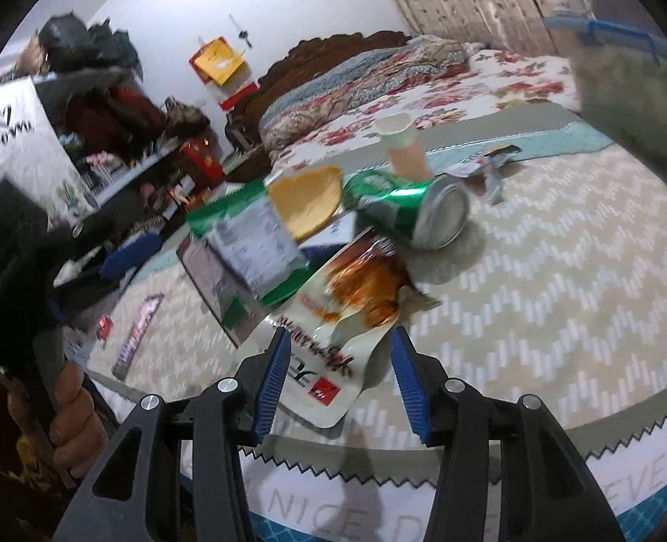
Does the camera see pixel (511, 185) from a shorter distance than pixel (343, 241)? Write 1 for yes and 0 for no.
0
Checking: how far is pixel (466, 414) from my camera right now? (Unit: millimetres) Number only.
62
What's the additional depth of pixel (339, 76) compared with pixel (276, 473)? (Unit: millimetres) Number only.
1496
